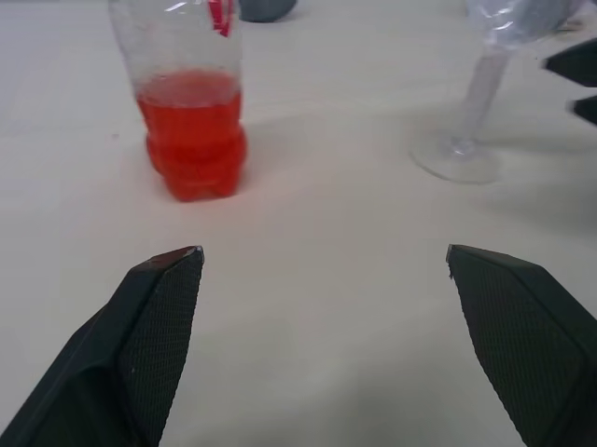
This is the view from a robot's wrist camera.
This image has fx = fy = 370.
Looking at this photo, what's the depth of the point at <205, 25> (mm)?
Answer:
Approx. 165 mm
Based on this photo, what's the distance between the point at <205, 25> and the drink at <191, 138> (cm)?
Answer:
Approx. 5.6 cm
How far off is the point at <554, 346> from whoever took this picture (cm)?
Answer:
Approx. 6.3 cm
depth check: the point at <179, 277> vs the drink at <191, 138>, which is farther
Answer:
The drink at <191, 138>
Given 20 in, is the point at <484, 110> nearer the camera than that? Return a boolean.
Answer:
True
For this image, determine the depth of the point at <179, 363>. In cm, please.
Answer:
Approx. 8.3 cm
